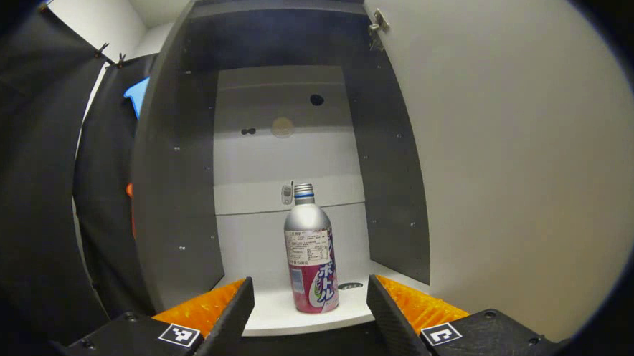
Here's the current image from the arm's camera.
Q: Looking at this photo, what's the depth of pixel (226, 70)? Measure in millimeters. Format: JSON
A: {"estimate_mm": 520}
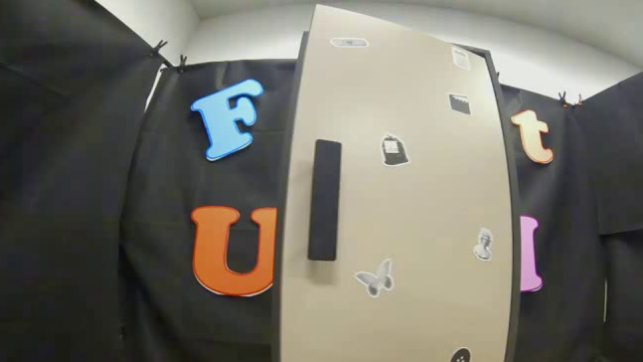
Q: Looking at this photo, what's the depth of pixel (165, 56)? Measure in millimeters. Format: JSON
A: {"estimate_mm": 1093}
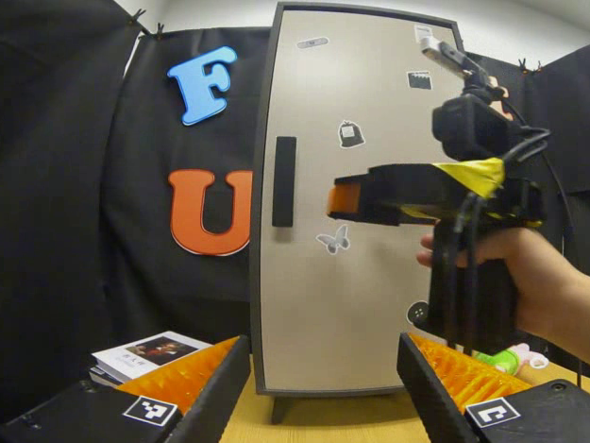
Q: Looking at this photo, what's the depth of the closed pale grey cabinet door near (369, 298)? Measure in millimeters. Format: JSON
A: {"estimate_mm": 427}
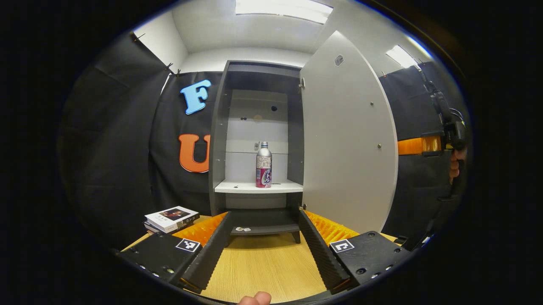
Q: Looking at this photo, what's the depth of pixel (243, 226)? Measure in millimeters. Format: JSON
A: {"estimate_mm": 452}
